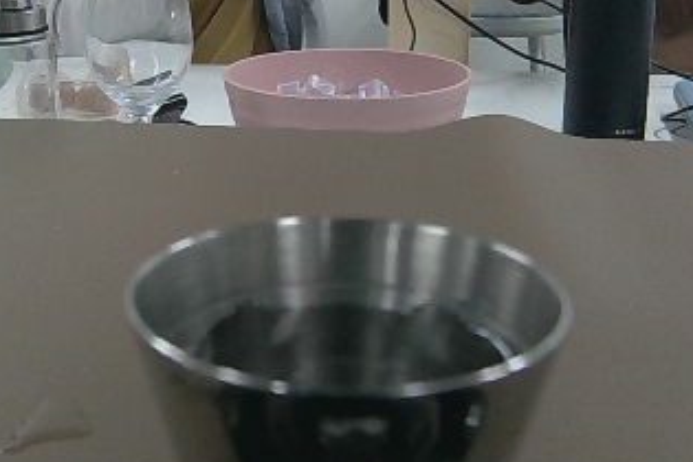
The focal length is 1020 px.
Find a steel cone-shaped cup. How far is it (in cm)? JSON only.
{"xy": [344, 368], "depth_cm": 12.8}
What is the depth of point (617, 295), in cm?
38.0
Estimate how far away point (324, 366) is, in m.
0.13
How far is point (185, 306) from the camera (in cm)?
12.2
